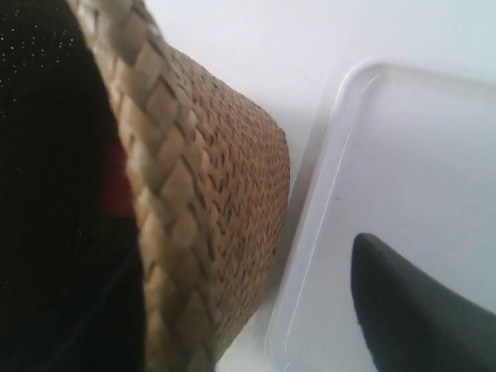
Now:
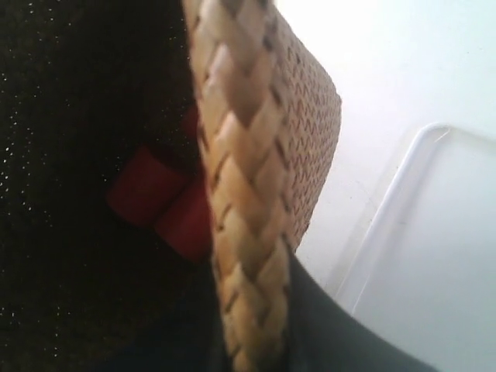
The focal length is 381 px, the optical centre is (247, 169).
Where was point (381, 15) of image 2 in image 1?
out of view
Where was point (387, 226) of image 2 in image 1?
[316, 207]
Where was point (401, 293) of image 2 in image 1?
[339, 283]
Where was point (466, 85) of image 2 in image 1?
out of view
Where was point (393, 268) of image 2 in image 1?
[328, 256]
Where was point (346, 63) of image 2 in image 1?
out of view
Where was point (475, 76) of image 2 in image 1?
out of view
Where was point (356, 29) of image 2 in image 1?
out of view
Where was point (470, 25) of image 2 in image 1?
out of view
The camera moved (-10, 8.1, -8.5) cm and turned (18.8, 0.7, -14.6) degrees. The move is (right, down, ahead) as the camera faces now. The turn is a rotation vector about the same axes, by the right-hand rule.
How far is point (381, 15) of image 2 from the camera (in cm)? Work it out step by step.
In image 1: out of view, so can't triangulate
Depth by eye ≈ 46.0 cm
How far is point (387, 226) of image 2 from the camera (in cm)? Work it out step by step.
In image 1: (316, 207)
Lens distortion: small
Without the rotation = (316, 207) rotated by (-18.8, -0.7, 14.6) degrees = (288, 359)
Shift in y = 359 − 226 = 133 px
Pixels from centre = 359 − 169 = 190 px
Depth = (focal length × move down − pixels from centre × move ahead) ÷ shift = (381 × 8.1 − 190 × (-8.5)) ÷ 133 = (3086.1 − (-1615)) ÷ 133 = 4701.1 ÷ 133 = 35.3 cm
